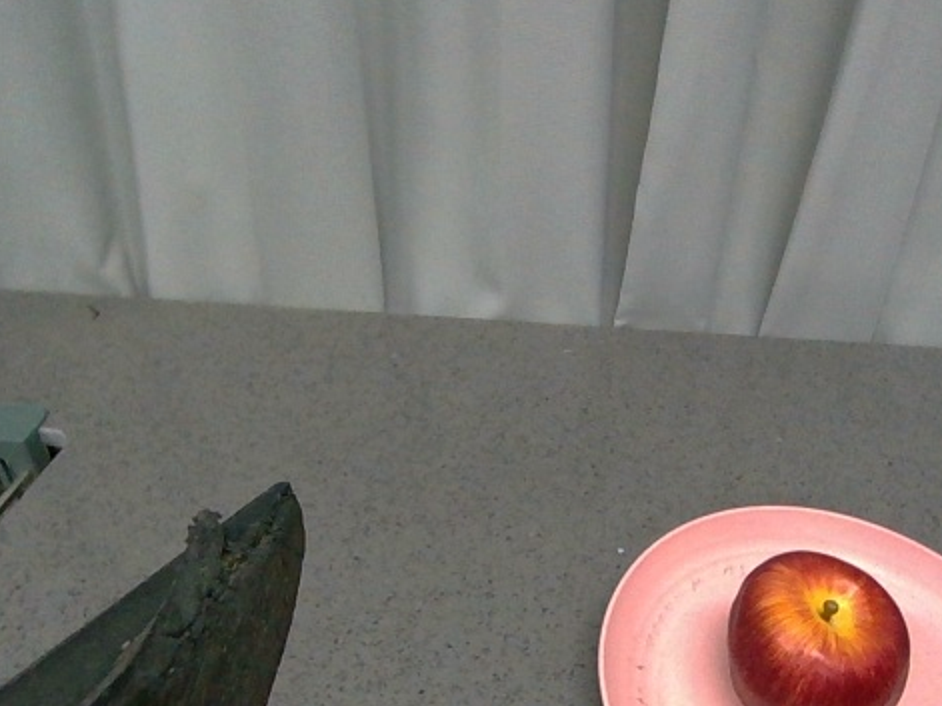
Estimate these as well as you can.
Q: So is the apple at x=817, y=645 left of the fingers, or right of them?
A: Confirmed: right.
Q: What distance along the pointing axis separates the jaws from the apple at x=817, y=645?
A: That'd be 0.155 metres.
